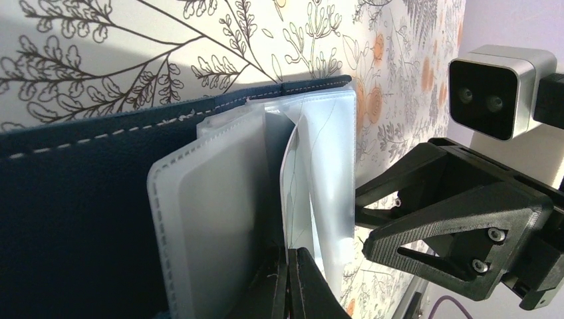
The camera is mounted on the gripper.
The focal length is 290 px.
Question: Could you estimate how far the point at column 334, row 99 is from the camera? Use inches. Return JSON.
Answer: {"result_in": 4.8}

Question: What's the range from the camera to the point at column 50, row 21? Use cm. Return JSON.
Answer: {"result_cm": 5.4}

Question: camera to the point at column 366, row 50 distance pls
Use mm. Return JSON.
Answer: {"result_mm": 182}

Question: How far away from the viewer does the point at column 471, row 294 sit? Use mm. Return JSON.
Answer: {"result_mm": 158}

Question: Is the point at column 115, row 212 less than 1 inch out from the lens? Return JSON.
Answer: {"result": false}

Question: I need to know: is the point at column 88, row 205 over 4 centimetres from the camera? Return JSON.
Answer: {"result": true}

